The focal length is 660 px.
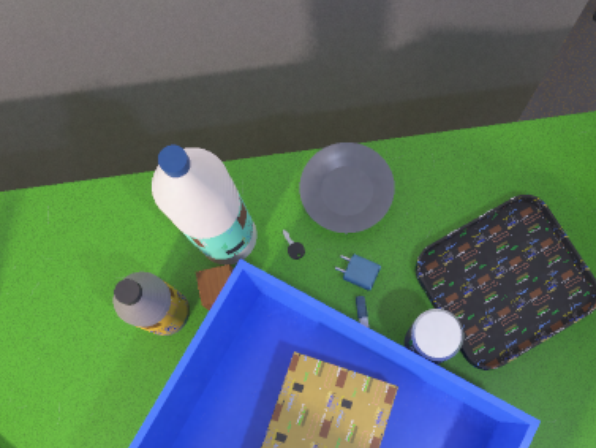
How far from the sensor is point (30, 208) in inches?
40.48

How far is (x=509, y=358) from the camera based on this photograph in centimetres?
88.8

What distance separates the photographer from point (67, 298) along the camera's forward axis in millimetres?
986

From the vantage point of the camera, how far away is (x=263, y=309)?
0.956 m

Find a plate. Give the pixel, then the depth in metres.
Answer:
(347, 187), 0.996 metres

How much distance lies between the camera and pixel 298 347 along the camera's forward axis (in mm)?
938

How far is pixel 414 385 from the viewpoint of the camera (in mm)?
910

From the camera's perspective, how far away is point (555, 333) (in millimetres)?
891

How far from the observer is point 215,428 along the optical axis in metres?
0.916

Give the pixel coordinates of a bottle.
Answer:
[150,304]

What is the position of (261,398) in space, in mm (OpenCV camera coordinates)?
(-50, 246, 922)

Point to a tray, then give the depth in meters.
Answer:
(508, 280), 0.940 meters
